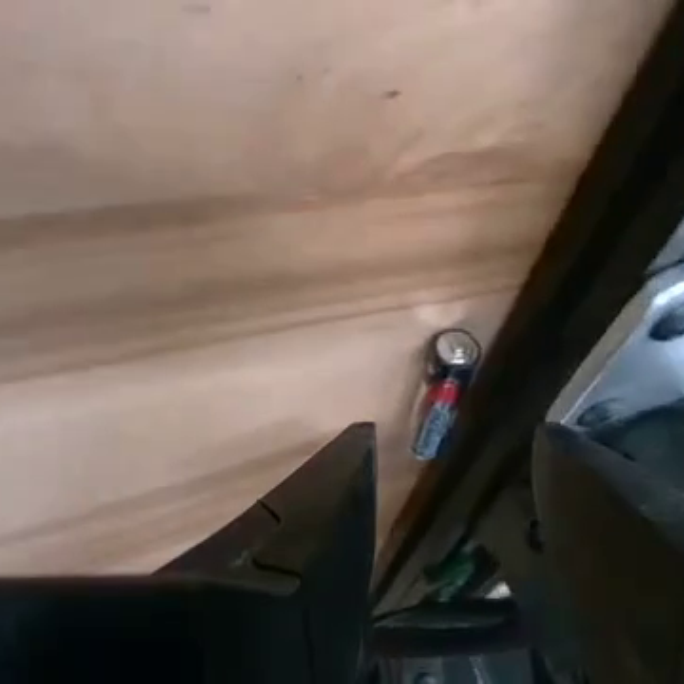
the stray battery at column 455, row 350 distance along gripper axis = 2.5 centimeters.
